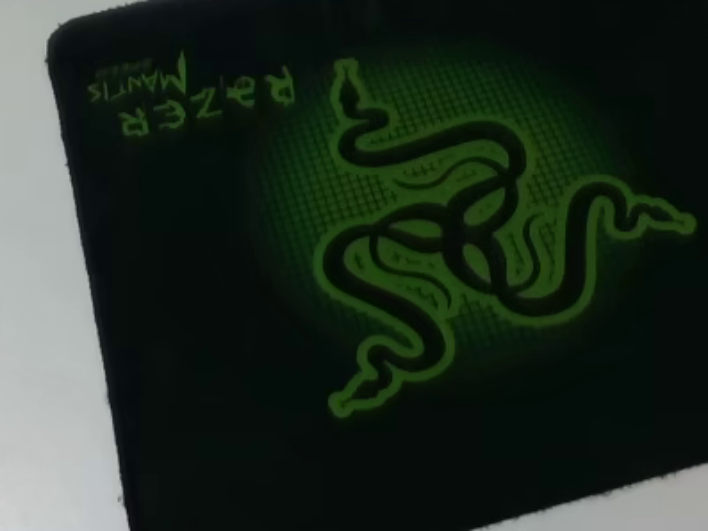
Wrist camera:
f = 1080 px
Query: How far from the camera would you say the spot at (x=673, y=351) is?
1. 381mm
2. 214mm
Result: 1
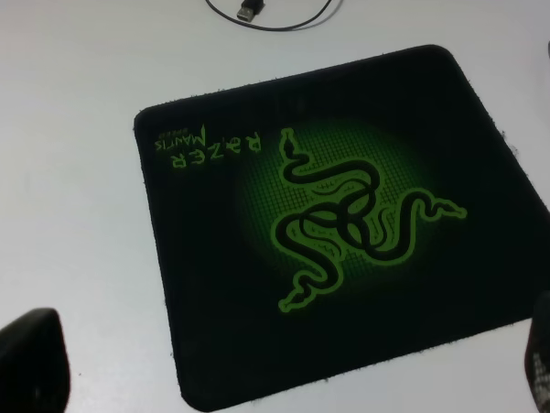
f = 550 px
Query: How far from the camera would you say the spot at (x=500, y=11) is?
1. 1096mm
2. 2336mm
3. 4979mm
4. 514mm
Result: 4
